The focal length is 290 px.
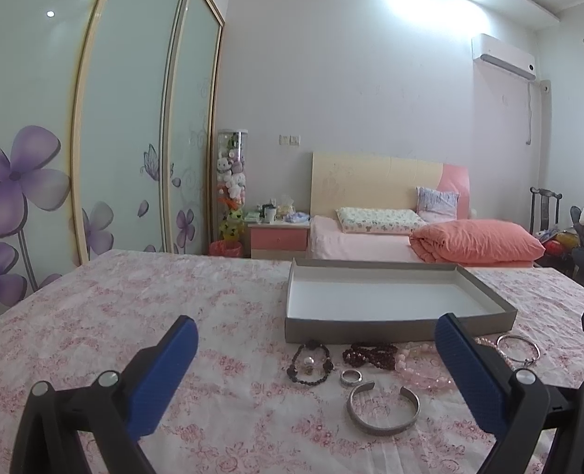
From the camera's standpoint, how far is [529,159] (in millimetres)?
2266

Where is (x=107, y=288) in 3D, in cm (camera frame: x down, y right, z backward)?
(8.7, -32.2, -41.6)

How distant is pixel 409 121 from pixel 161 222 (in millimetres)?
2157

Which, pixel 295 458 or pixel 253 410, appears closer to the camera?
pixel 295 458

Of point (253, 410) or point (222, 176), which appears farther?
point (222, 176)

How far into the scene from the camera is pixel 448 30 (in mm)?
1973

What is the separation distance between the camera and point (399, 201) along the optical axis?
2350 millimetres

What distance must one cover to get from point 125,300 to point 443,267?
565 millimetres

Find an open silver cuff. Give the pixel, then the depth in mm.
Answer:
[384,408], 215 mm

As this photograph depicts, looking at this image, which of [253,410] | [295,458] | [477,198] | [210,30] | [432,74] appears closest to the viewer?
[295,458]

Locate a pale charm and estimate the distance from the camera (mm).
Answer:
[310, 361], 276 mm

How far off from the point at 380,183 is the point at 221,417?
7.728ft

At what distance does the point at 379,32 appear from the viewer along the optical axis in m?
2.046

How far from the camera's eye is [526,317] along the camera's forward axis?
1.105 ft

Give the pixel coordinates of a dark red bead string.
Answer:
(372, 351)

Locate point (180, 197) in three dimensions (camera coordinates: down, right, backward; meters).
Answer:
(-0.264, -0.759, -1.834)

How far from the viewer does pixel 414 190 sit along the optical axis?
2324mm

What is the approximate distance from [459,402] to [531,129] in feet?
11.294

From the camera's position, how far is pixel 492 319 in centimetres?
30.0

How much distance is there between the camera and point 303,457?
168 mm

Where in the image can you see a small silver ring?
[350, 376]
